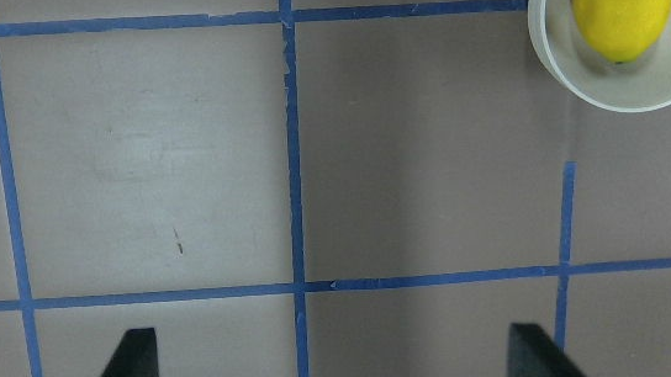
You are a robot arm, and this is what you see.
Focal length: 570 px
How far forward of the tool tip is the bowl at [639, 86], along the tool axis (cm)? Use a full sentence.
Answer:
Projected onto the approach axis, the distance from the fingertips to the bowl at [639, 86] comes to 28.8 cm.
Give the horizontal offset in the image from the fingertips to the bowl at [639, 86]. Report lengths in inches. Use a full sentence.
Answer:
The arm's lateral step to align the jaws with the bowl at [639, 86] is 10.3 in to the right.
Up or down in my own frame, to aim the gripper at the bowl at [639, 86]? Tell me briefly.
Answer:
Move up.
